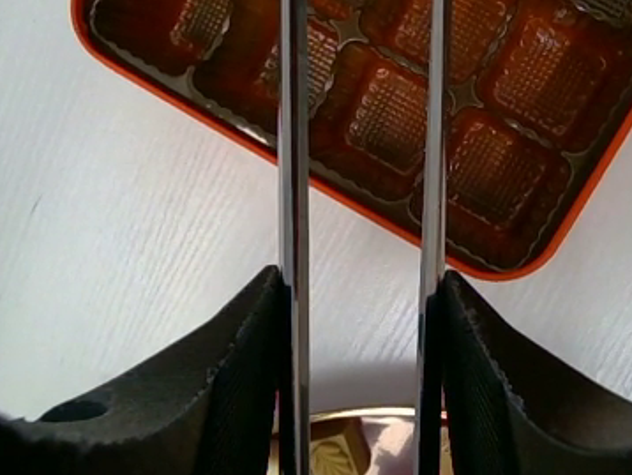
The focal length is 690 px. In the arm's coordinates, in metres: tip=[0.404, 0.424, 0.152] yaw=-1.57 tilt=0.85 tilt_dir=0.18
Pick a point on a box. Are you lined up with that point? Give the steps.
Box: at (495, 166)
Going straight down, the gripper lands at: (410, 246)
Error right in the image ≈ 0.025 m
Error up in the image ≈ 0.026 m
Image right, in the arm's axes = (cos(yaw), sin(yaw)) = (cos(-1.57), sin(-1.57)) = (0.001, -1.000)
Image up, in the arm's axes = (-sin(yaw), cos(yaw)) = (1.000, 0.001)
Move = error right × image right + error up × image up = 0.025 × (0.001, -1.000) + 0.026 × (1.000, 0.001) = (0.026, -0.025) m
Goal = tip + move = (0.404, 0.424) + (0.026, -0.025) = (0.430, 0.399) m
Length of the move = √(0.026² + (-0.025)²) = 0.036 m
Lined up (within 0.02 m)? 0.036 ≥ 0.02, so no
